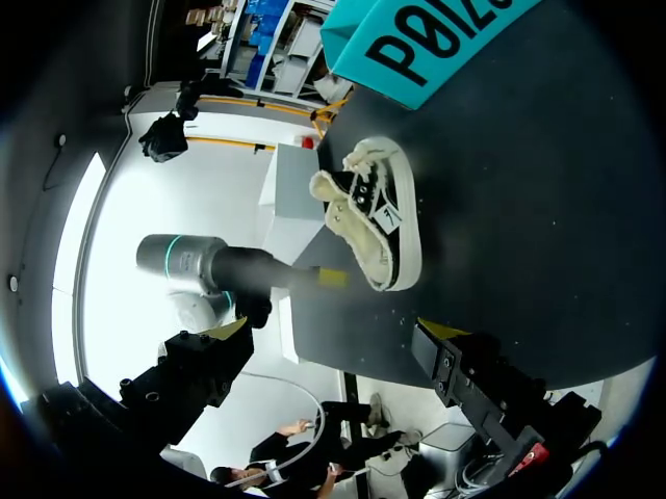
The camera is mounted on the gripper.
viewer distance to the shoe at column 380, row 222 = 28.2 cm
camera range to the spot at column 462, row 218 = 22.9 cm
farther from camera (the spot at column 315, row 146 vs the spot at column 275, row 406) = The spot at column 315, row 146
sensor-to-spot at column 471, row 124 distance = 20.4 cm
